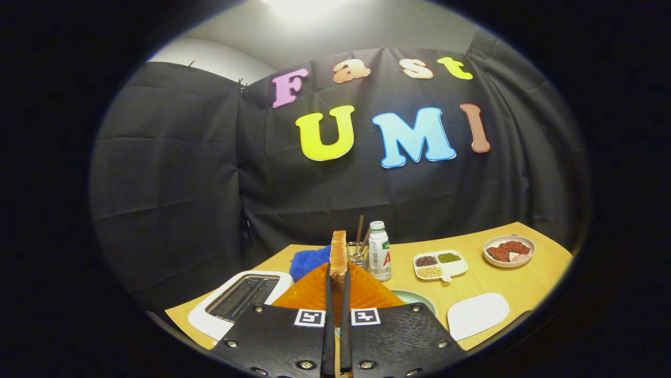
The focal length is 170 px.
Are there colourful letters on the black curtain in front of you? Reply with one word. Yes
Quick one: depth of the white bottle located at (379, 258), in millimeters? 419 mm.
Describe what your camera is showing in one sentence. A gripper holds a slice of bread over a wooden table with a white toaster, a bottle, a blue cloth and dishes of food, in front of a black curtain with colourful letters.
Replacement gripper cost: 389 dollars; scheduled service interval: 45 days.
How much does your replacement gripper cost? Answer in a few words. 389 dollars
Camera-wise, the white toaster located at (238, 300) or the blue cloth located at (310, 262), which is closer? The white toaster.
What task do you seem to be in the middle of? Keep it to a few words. Handling bread near a toaster
